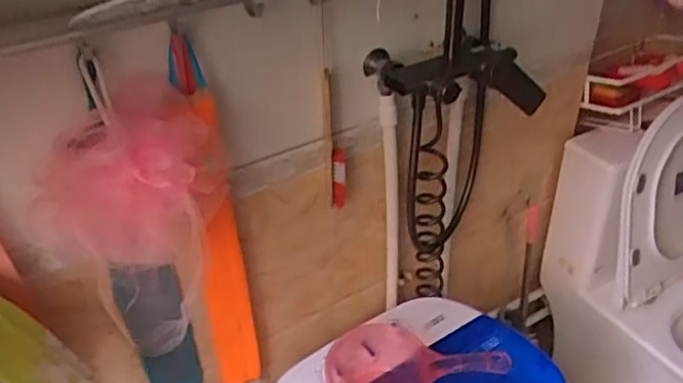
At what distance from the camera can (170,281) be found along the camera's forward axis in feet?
2.176

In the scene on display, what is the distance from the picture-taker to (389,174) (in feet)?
3.168

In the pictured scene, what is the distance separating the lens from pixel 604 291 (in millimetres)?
1321

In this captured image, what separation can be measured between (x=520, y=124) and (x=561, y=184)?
0.188 metres

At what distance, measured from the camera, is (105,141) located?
1.891ft

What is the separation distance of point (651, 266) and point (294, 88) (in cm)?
87.8

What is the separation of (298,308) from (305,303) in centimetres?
1.3

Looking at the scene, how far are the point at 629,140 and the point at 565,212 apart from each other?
0.597ft

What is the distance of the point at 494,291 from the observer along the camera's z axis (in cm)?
134.8

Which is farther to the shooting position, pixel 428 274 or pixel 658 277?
pixel 658 277

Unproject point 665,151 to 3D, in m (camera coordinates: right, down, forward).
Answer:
(0.586, -0.073, 1.127)

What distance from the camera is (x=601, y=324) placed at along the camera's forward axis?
52.93 inches

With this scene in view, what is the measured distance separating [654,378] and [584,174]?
522mm

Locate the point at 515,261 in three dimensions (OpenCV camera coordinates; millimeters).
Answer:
(373, 151, 1335)

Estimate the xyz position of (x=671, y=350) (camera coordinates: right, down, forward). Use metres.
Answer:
(0.681, 0.330, 1.285)

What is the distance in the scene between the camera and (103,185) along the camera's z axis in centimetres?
58.6

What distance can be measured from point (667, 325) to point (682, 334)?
45 mm

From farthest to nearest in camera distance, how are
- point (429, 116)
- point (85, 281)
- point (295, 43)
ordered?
1. point (429, 116)
2. point (85, 281)
3. point (295, 43)

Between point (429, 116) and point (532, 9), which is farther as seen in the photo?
point (532, 9)

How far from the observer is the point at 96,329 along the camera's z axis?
817mm

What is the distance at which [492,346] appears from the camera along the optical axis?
3.333ft

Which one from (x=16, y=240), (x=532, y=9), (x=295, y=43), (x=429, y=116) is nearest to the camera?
(x=295, y=43)
